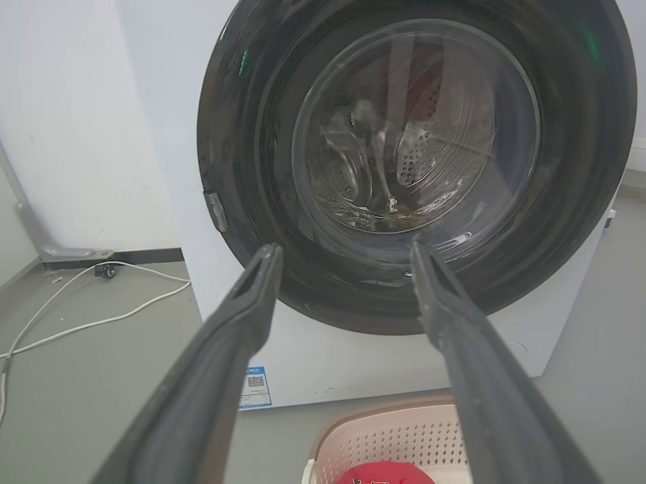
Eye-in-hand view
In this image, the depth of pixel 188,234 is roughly 44 cm.
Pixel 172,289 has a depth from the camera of 105 cm.
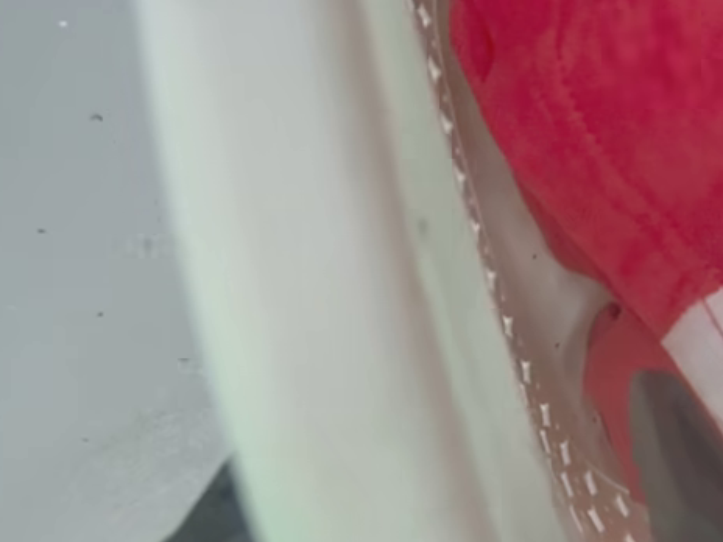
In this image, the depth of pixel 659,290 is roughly 16 cm.
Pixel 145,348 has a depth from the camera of 24 cm.
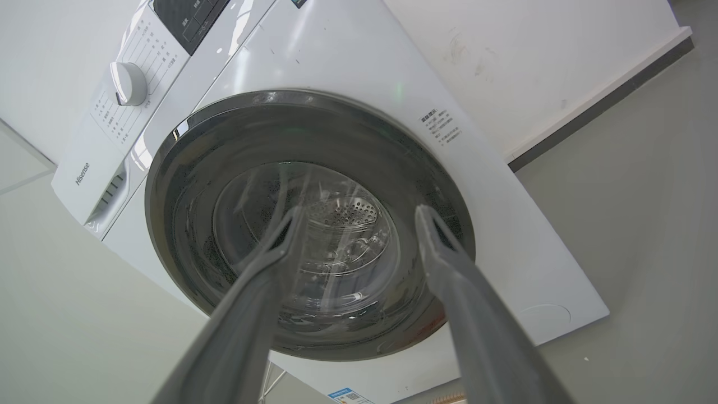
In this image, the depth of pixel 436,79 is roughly 31 cm.
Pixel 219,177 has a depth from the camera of 38 cm.
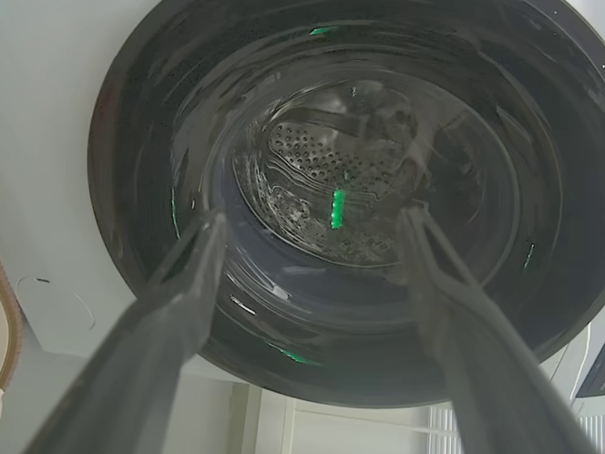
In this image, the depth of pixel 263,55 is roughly 34 cm.
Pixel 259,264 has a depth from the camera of 52 cm.
